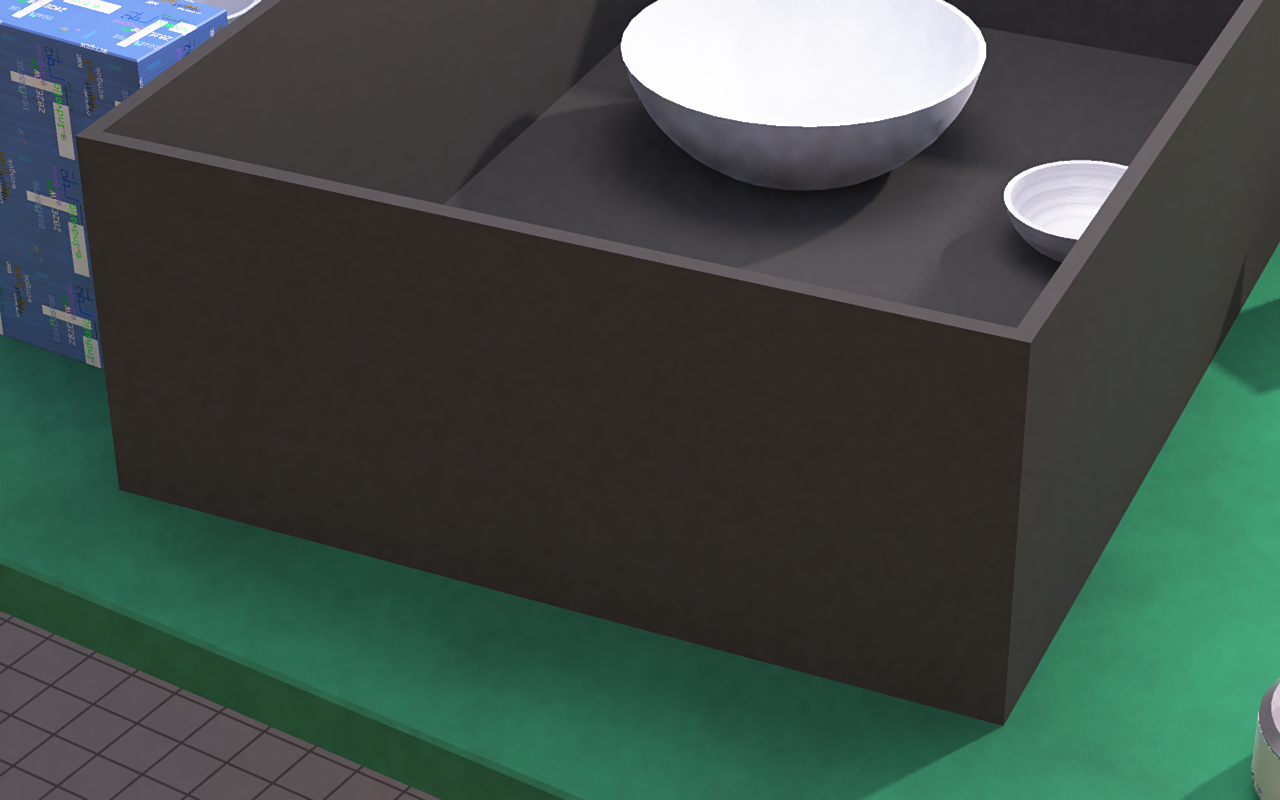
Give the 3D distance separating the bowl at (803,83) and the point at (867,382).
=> About 0.52 m
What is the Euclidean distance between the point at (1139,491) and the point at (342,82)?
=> About 0.41 m
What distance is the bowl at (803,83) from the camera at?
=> About 1.56 m
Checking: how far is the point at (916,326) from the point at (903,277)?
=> About 0.36 m
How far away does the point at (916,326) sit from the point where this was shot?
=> About 1.04 m
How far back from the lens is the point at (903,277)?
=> About 1.41 m
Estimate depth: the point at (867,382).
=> About 1.06 m
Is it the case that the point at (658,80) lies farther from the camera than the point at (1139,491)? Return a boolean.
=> True
